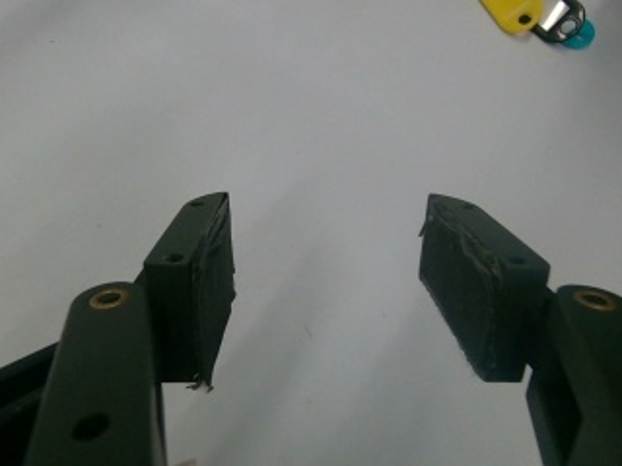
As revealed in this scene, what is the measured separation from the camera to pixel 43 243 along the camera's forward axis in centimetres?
15.7

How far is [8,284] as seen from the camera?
150 mm

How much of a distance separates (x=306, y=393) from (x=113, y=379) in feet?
0.341

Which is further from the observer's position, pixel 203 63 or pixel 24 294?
pixel 203 63

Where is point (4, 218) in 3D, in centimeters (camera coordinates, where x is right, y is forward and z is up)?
(-11.9, 15.9, 0.6)

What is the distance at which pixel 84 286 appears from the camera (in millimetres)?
153

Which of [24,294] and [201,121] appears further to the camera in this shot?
[201,121]

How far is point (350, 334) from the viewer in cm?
15.9

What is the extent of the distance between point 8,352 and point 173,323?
10.5 cm

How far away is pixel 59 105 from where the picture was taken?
0.587 ft

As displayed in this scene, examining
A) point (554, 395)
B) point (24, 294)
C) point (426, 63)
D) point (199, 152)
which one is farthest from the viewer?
point (426, 63)

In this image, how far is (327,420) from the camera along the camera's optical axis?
5.80 inches

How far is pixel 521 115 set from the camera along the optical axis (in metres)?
0.210

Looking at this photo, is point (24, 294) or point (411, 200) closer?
point (24, 294)

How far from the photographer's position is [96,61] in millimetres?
190

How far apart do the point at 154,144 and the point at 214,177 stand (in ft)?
0.100

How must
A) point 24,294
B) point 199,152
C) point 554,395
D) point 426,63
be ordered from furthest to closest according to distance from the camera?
point 426,63, point 199,152, point 24,294, point 554,395

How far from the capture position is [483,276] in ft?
0.277

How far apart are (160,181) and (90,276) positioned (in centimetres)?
4.6

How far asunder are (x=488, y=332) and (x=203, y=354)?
0.056m

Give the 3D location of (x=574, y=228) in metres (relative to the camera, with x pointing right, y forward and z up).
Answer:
(0.118, 0.190, 0.002)

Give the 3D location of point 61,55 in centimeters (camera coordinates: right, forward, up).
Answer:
(-11.5, 18.9, 8.2)

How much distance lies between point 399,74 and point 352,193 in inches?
2.85
